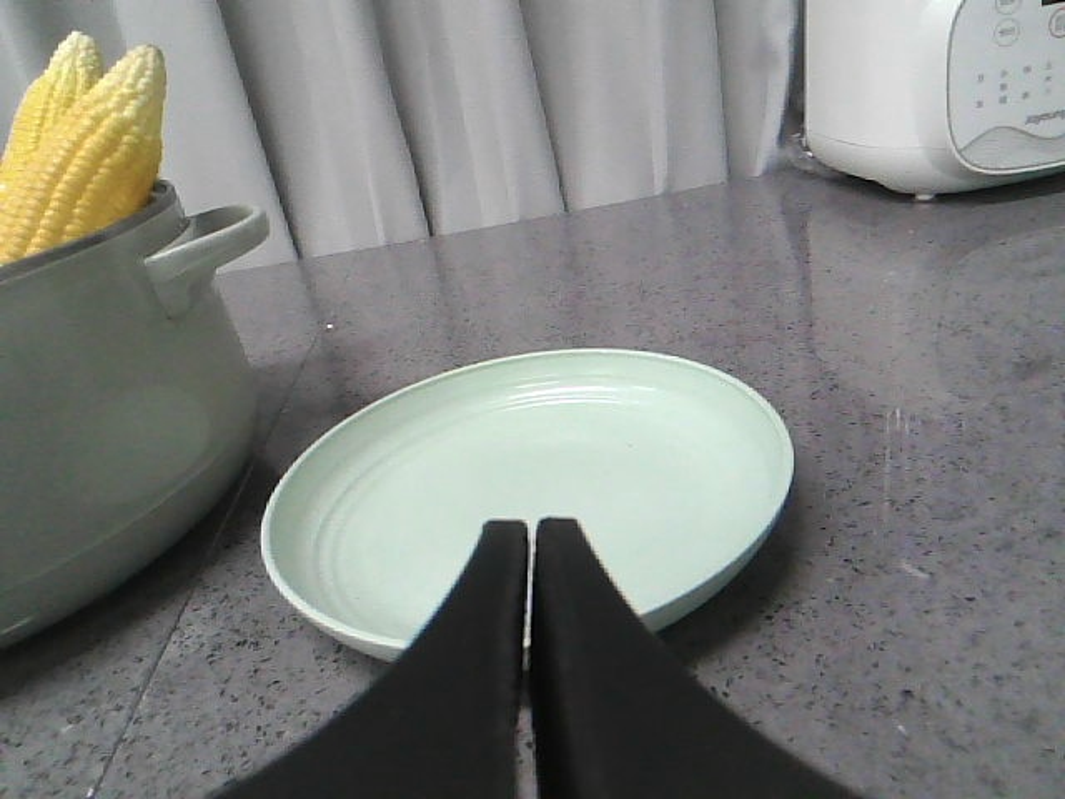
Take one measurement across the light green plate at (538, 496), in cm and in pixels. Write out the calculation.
Actual size ≈ 19.1 cm
Opposite edges: (264, 528), (793, 468)
Size in the image = √((793 - 264)² + (528 - 468)²) = 532 px
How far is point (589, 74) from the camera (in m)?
0.74
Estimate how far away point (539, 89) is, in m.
0.74
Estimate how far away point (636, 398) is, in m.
0.38
